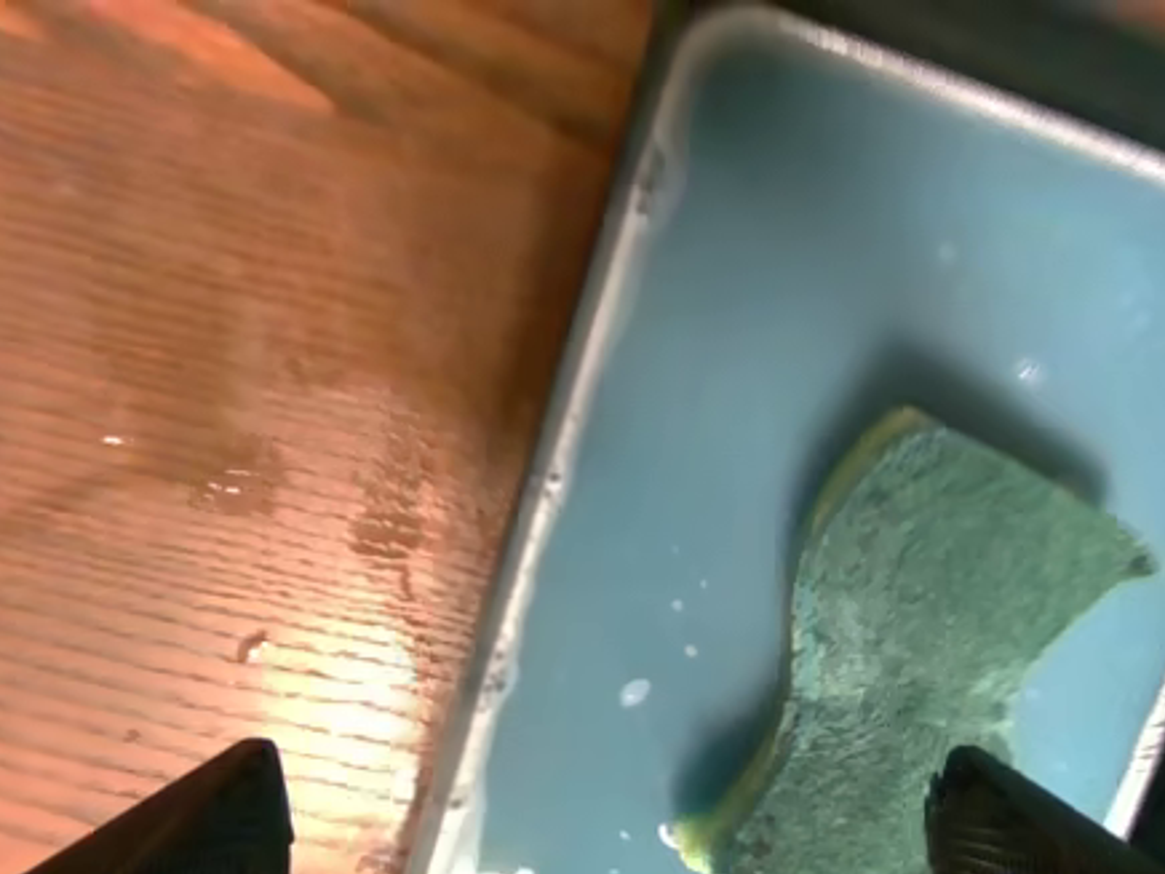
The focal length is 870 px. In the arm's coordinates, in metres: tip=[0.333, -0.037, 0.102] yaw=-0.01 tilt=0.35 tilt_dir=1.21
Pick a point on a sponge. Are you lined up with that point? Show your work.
Sponge: pixel (957, 557)
Spot straight below the gripper: (547, 569)
Error right in the image ≈ 0.087 m
Error up in the image ≈ 0.008 m
Image right, in the arm's axes = (cos(yaw), sin(yaw)) = (cos(-0.01), sin(-0.01)) = (1.000, -0.010)
Image up, in the arm's axes = (-sin(yaw), cos(yaw)) = (0.010, 1.000)
Move = error right · image right + error up · image up = 0.087 · (1.000, -0.010) + 0.008 · (0.010, 1.000) = (0.087, 0.007) m
Goal = tip + move = (0.333, -0.037) + (0.087, 0.007) = (0.420, -0.030) m
Distance to move = √(0.087² + 0.007²) = 0.087 m
Lined up (within 0.02 m)? 0.087 ≥ 0.02, so no
